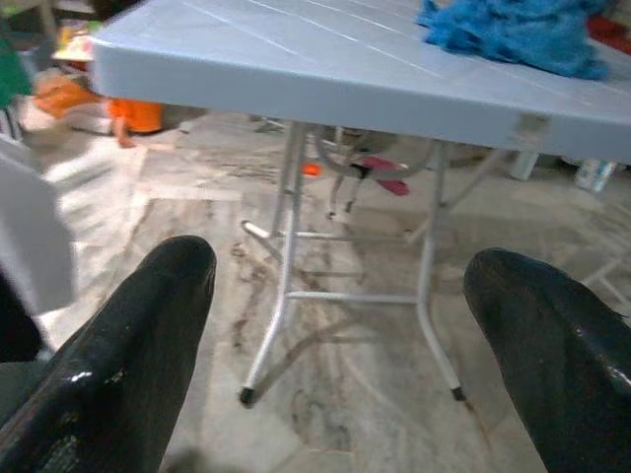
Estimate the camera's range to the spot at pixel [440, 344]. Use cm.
108.5 cm
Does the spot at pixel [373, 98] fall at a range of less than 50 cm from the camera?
Yes
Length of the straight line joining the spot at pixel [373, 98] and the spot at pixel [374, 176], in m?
0.549 m
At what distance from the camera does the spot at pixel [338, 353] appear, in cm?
101.6 cm
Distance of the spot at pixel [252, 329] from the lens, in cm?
103.3 cm
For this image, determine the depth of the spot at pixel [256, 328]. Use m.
1.035 m
